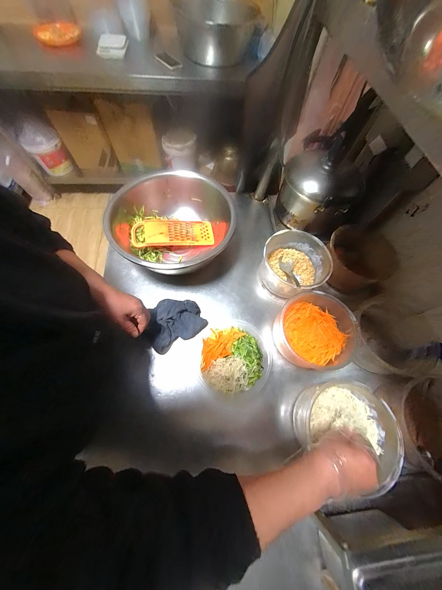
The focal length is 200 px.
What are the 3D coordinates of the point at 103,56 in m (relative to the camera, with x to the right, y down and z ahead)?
(-0.652, -1.319, 1.092)

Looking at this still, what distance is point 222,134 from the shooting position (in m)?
1.302

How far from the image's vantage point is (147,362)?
0.482 metres

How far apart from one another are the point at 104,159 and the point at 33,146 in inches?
17.10

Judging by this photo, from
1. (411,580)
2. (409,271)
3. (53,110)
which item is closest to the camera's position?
(411,580)

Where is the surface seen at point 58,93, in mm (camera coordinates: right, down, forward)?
(-981, -1217, 1191)

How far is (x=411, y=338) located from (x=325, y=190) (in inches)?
17.13

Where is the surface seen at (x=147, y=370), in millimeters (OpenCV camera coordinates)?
(-177, 181, 473)

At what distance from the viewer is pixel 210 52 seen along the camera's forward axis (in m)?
1.040

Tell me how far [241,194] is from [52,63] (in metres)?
1.513

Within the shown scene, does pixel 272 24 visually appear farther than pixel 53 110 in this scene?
No

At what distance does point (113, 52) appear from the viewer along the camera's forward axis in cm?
108.9

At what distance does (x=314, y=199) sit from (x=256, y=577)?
2.603 feet

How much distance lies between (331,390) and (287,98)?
755 millimetres

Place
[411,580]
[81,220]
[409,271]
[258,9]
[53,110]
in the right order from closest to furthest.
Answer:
[411,580], [409,271], [258,9], [53,110], [81,220]

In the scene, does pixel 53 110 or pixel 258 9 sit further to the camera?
pixel 53 110

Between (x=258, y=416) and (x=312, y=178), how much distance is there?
1.969 ft

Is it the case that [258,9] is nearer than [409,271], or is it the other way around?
[409,271]

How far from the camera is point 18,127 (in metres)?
1.302

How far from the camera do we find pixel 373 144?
48.9cm

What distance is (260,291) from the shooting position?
1.877 feet

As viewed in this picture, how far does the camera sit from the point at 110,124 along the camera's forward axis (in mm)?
1305

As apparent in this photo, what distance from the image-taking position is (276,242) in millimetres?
564
